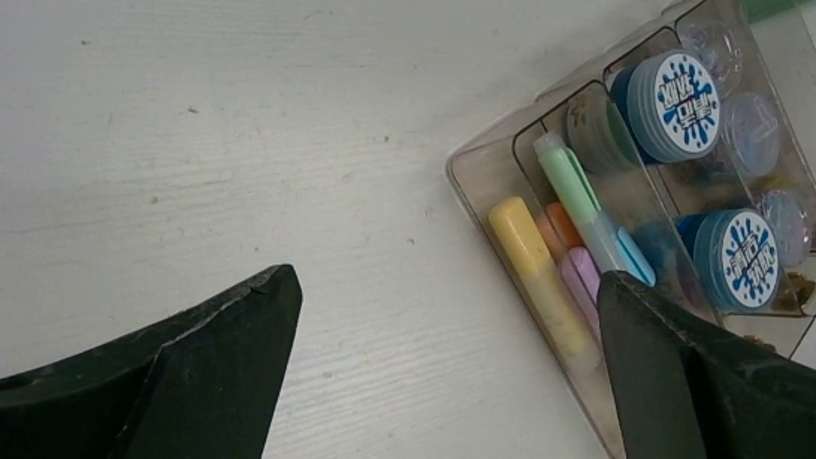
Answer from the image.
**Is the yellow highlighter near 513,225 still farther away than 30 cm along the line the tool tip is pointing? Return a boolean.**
False

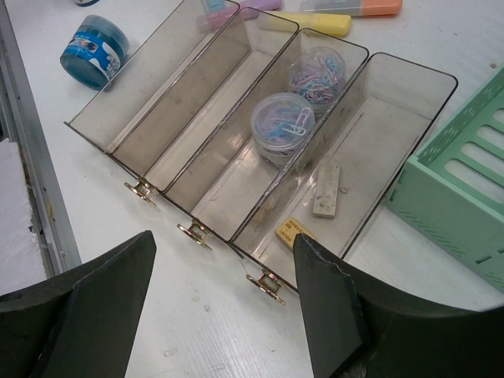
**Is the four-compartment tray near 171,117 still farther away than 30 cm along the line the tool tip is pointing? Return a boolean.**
False

